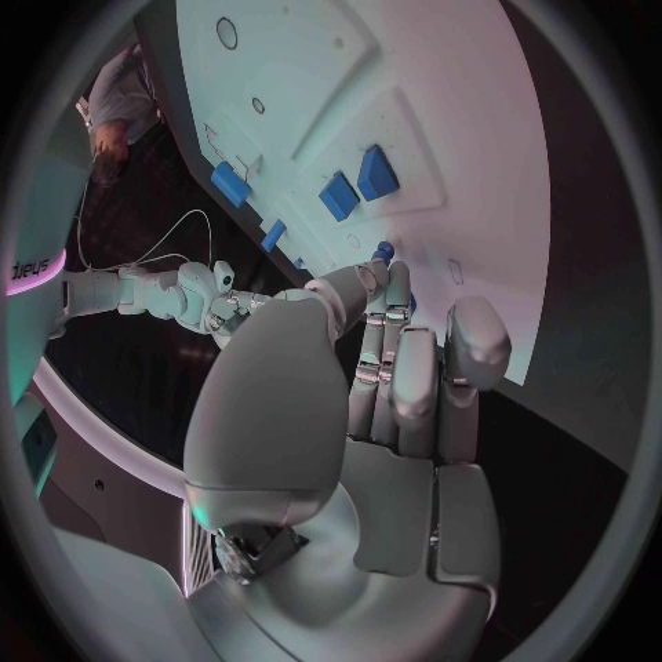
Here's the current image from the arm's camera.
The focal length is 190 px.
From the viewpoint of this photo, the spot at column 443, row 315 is 184 millimeters away.
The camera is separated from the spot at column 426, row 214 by 111 millimeters.
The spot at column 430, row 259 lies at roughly 142 millimeters from the camera.
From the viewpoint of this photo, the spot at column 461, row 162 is 68 millimeters away.
